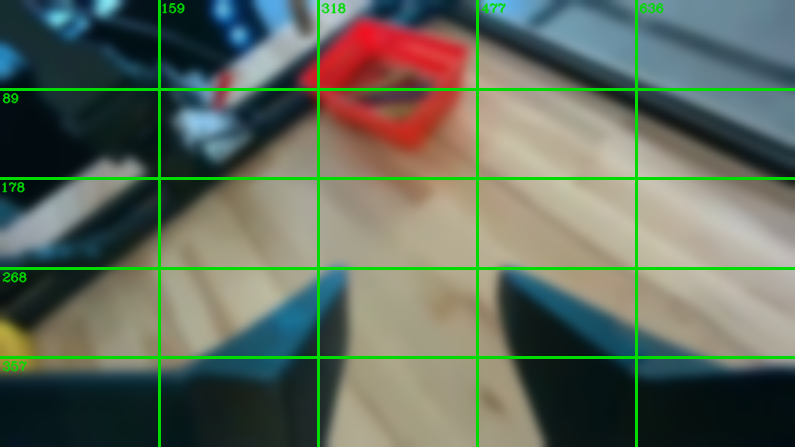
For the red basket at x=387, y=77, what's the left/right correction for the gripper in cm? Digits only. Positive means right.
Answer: -1.9
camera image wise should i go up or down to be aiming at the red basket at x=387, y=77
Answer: up
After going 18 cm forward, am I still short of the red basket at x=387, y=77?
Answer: Yes
